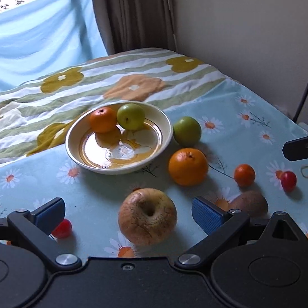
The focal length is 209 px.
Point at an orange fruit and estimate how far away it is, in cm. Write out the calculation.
Location: (102, 120)
Endpoints: (89, 124), (116, 116)
Apparent size = √((116 − 89)² + (124 − 116)²) = 28 px
True size ≈ 5.6 cm
Depth = focal length × true size / apparent size = 209 × 5.6 / 28 = 41.8 cm
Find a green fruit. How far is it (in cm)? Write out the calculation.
Location: (131, 116)
Endpoints: (117, 117), (145, 117)
Apparent size = 145 − 117 = 28 px
True size ≈ 5.5 cm
Depth = focal length × true size / apparent size = 209 × 5.5 / 28 = 41.1 cm
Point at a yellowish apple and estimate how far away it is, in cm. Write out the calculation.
Location: (147, 217)
Endpoints: (126, 238), (168, 196)
Apparent size = √((168 − 126)² + (238 − 196)²) = 59 px
True size ≈ 7.1 cm
Depth = focal length × true size / apparent size = 209 × 7.1 / 59 = 25.2 cm
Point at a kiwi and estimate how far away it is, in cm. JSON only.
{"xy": [249, 203], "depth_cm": 23.7}
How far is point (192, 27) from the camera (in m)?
1.18
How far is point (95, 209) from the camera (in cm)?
31.0
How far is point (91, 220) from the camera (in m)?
0.29
